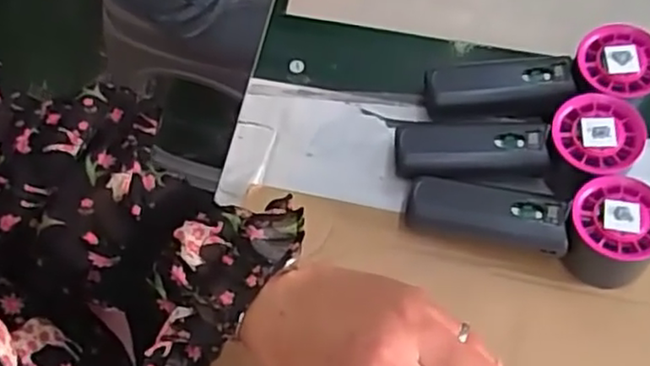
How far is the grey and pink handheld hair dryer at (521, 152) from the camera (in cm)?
44.1
